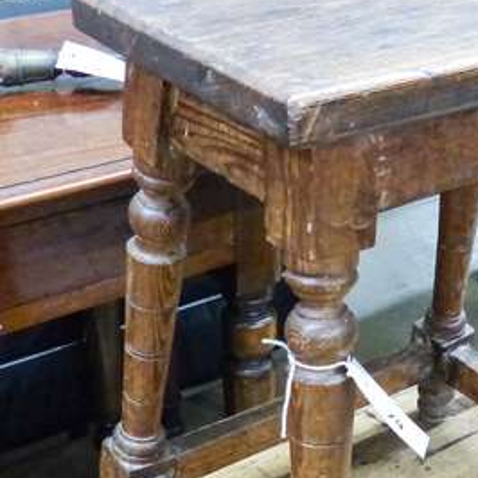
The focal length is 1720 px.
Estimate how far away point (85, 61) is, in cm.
170.1
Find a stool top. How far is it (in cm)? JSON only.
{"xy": [392, 31], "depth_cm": 122.6}
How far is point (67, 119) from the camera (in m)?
1.655
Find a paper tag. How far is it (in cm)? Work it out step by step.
Location: (389, 408)
Opposite edges: (347, 362), (426, 453)
Size in pixels = sqrt((426 - 347)**2 + (453 - 362)**2) = 121 px
Real size ~ 9.1 cm
Depth = focal length * real size / size in pixels = 1720 * 9.1 / 121 = 129.4 cm
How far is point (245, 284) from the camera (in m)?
1.830
